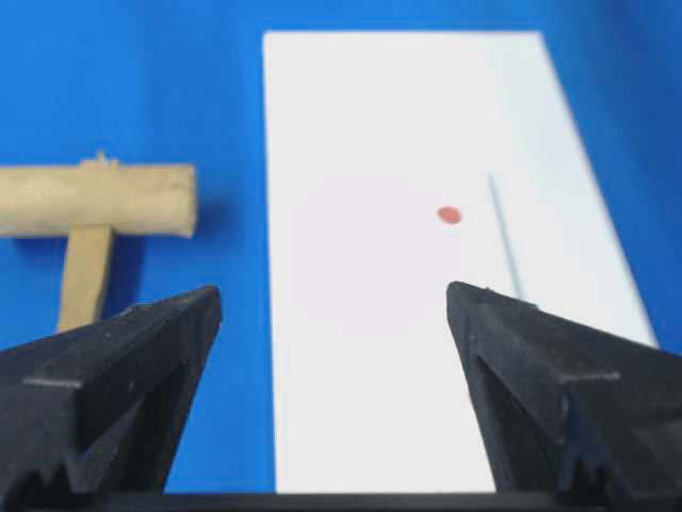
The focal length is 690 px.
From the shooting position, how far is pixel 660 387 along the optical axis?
0.084m

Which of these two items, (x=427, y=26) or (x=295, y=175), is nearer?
(x=295, y=175)

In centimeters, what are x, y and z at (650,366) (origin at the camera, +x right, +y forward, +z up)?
(4.1, 9.0, -1.3)

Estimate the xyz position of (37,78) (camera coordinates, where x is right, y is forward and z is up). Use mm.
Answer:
(-218, 504, 137)

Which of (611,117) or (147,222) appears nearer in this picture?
(147,222)

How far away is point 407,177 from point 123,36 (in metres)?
0.254

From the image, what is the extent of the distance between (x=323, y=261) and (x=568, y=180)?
177 millimetres

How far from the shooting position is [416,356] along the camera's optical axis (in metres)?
0.385

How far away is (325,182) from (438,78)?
0.435 ft

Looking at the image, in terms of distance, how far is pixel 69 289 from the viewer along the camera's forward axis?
1.248ft

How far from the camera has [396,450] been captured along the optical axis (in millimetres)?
354

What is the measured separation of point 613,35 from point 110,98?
39.3cm

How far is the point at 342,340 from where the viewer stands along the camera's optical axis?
0.389 metres

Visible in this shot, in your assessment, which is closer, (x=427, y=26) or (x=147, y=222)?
(x=147, y=222)

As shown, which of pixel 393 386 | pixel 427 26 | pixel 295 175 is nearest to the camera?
pixel 393 386

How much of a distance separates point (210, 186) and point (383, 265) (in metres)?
0.126

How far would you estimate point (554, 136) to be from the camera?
48.4cm

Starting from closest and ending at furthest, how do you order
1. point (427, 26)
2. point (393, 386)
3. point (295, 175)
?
1. point (393, 386)
2. point (295, 175)
3. point (427, 26)

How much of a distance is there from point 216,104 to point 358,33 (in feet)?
0.425

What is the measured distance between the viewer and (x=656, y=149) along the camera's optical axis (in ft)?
1.594

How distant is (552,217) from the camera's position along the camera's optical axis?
44.4 cm

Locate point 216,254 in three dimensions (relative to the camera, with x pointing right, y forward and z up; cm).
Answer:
(-7.3, 42.2, 0.7)

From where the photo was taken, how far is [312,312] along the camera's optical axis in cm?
39.8
